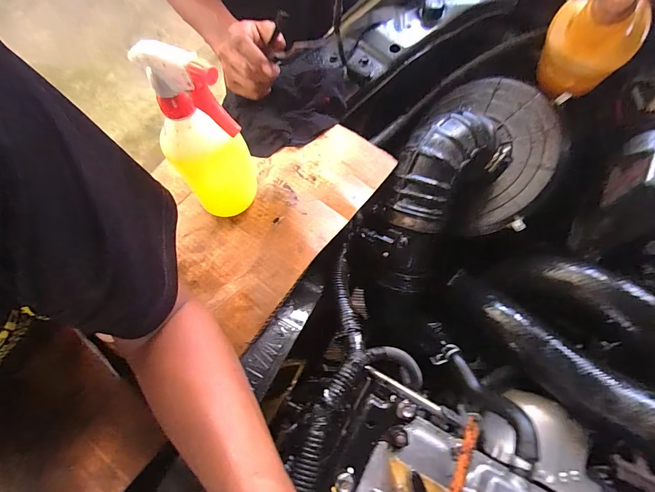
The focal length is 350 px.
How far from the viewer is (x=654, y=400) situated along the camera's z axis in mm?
358

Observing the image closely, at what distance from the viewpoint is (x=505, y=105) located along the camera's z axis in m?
0.51

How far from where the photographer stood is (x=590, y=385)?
0.39 m

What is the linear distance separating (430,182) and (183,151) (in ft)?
0.91

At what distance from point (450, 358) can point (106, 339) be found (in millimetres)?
401

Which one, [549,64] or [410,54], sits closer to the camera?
[549,64]

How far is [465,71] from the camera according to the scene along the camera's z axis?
0.55 meters

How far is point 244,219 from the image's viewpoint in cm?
44.3

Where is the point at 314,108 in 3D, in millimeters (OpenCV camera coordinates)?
(-17, -184, 477)

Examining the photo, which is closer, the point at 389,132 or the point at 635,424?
the point at 635,424

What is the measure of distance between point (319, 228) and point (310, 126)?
0.16m

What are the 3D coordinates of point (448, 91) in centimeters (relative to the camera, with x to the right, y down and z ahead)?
(18.9, -24.2, 55.6)

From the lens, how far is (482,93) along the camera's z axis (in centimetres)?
53.1

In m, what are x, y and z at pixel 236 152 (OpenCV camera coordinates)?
(-0.096, -0.098, 0.374)

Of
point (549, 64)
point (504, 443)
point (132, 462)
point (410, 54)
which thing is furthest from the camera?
point (410, 54)

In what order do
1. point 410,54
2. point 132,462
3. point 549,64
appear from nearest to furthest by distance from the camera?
point 132,462 → point 549,64 → point 410,54

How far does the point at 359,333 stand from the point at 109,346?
0.27 meters

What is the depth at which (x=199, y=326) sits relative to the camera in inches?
12.25

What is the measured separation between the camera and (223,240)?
0.43 m

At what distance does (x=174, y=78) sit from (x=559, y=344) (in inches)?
18.84

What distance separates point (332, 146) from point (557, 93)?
30.4cm

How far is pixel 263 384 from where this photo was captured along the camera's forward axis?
14.44 inches

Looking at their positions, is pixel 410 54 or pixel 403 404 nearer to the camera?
pixel 403 404
